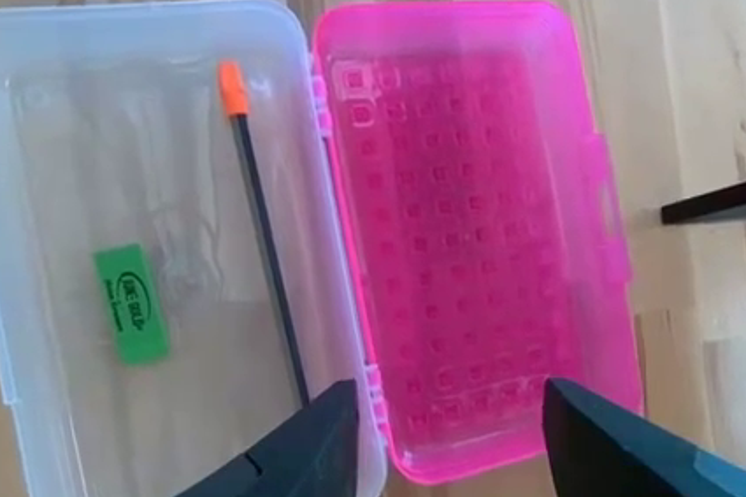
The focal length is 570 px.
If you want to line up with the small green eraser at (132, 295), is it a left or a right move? left
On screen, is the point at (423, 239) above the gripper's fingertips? yes
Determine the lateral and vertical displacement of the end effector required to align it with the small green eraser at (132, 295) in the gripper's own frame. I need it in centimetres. 12.6 to the left, 2.4 down
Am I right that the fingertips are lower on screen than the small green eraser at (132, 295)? yes
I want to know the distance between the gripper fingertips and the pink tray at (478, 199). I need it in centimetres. 20.4
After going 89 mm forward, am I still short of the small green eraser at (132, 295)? yes
